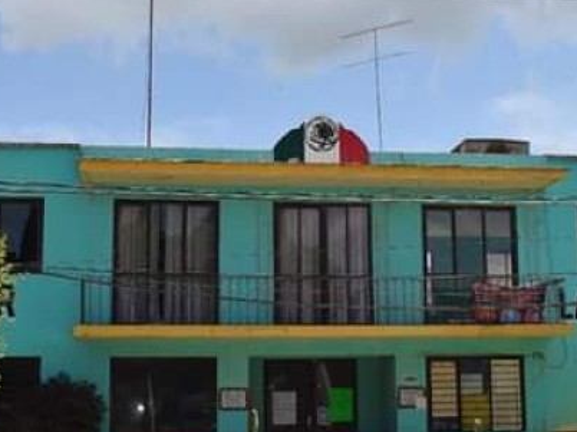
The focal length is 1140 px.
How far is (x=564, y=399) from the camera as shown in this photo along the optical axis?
20844mm

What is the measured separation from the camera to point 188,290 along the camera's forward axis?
65.5ft

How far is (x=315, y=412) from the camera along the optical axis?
2108cm

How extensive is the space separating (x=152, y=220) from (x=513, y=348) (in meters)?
6.95

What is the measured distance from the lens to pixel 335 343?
795 inches

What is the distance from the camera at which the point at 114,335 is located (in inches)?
749

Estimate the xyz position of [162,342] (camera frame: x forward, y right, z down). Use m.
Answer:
(19.89, -2.18, 2.19)

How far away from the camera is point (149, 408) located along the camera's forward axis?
1994 centimetres

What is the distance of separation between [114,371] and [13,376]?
1698 millimetres

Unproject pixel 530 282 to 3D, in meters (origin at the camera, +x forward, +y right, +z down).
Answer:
(20.95, 4.46, 1.22)

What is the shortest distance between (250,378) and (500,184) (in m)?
5.77

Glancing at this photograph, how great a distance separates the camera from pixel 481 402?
68.2 feet

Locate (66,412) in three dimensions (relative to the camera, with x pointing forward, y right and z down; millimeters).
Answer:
(18667, -3608, 3199)

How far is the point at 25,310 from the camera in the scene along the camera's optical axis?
19.7 meters

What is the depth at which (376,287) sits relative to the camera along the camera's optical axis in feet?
67.5

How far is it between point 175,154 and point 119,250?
195 centimetres

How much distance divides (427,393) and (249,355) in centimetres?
330

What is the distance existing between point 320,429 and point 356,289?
108 inches
